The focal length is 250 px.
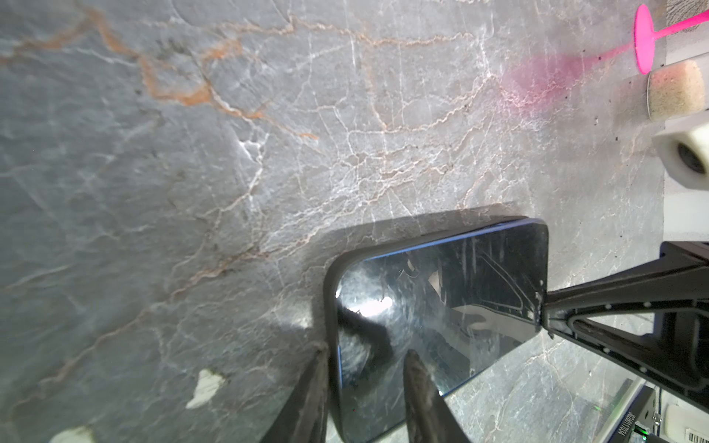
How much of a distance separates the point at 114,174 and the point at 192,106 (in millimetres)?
27

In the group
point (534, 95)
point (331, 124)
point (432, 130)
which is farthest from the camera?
point (534, 95)

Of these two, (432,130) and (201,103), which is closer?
(201,103)

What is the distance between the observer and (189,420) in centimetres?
7.6

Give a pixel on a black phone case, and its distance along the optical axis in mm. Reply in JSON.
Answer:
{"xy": [329, 306], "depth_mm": 89}

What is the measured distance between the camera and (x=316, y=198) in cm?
9.5

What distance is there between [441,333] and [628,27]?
40.0cm

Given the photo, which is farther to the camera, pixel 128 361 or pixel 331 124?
pixel 331 124

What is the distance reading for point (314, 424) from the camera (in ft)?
0.250

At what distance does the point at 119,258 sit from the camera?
67 mm

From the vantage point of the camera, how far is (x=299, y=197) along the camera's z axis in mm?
92

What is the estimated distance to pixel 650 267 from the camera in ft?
0.474

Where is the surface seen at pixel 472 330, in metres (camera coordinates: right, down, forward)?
(0.055, 0.053, 0.125)

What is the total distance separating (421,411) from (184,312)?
73 mm

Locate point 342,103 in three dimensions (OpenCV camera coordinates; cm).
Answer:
(-0.8, -4.3, 10.0)

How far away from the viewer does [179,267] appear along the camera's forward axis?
74 millimetres

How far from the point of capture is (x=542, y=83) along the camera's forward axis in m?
0.182
